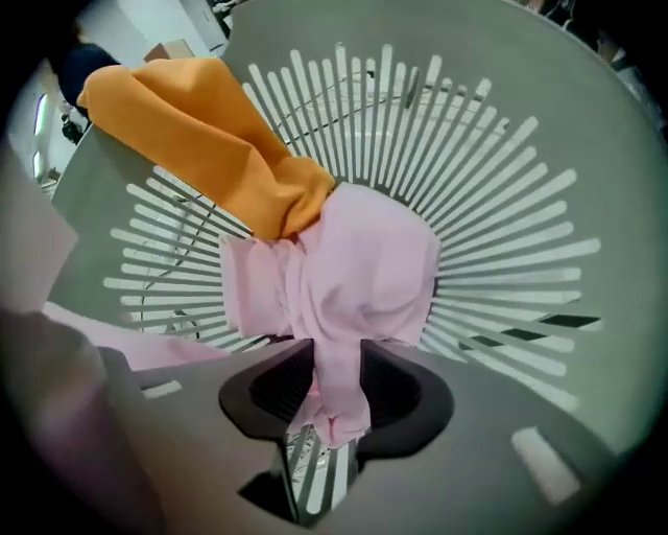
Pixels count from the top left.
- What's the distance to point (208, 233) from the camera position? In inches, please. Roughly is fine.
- 6 inches
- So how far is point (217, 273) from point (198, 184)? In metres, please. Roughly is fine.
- 0.11 metres
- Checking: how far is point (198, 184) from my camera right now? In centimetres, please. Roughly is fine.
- 11 centimetres
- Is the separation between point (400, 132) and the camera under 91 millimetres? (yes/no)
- no
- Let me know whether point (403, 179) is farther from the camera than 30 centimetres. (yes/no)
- no
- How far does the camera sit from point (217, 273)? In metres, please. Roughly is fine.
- 0.17 metres
